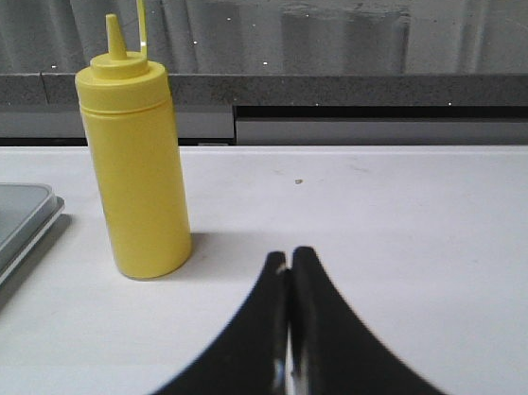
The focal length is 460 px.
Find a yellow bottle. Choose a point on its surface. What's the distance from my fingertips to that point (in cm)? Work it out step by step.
Where the fingertips would meet: at (299, 283), depth: about 11.7 cm
Yellow bottle: at (126, 104), depth: about 30.0 cm
Forward = object depth - fingertip depth = 30.0 - 11.7 = 18.3 cm
Right of the fingertips: about -11.1 cm
Down from the fingertips: about -6.7 cm
Distance = sqrt(forward^2 + right^2 + down^2) = sqrt(18.3^2 + (-11.1)^2 + (-6.7)^2) = 22.4 cm
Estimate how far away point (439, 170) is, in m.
0.514
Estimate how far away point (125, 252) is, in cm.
35.5
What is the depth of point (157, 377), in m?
0.288
